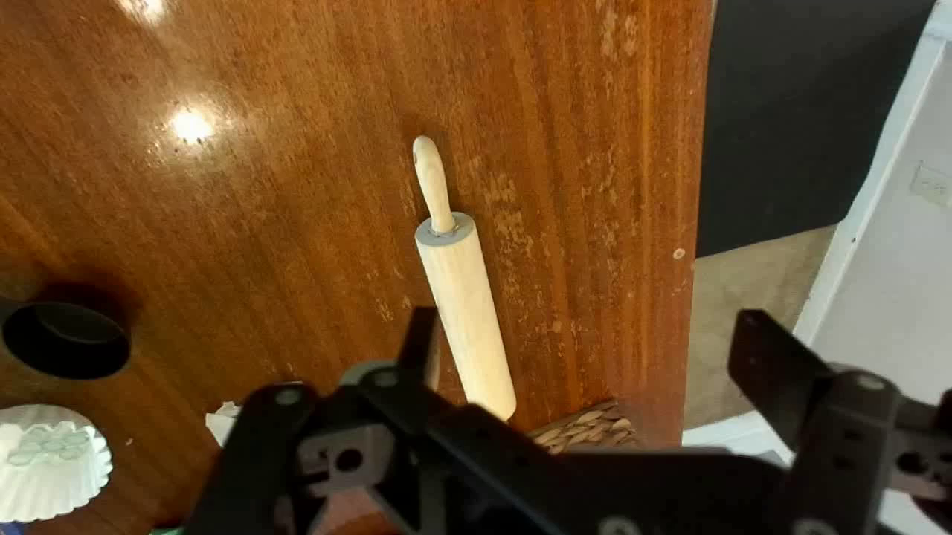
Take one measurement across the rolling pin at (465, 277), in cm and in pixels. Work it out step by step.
Real span ≈ 5.7 cm
Edges: (430, 288), (487, 272)
Span in the image = √((487 − 430)² + (288 − 272)²) = 59 px
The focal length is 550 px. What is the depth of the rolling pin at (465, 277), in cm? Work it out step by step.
Distance from the camera = focal length × real span ÷ span in the image = 550 × 5.7 ÷ 59 = 53.1 cm
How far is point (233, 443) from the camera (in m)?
0.09
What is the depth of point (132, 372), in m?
0.54
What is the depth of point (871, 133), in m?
1.64
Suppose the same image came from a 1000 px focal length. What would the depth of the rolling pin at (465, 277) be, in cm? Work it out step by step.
Distance from the camera = focal length × real span ÷ span in the image = 1000 × 5.7 ÷ 59 = 96.6 cm
